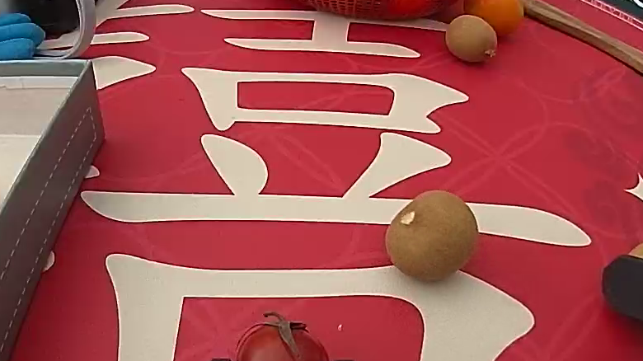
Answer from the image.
Which appears later when sweeping across the photo from right to left, the brown kiwi-like fruit at [435, 232] or the small red tomato at [279, 358]?
the small red tomato
Suppose the small red tomato at [279, 358] stays put and the brown kiwi-like fruit at [435, 232] is blown toward it. Would the brown kiwi-like fruit at [435, 232] drift to the right in the photo?
no
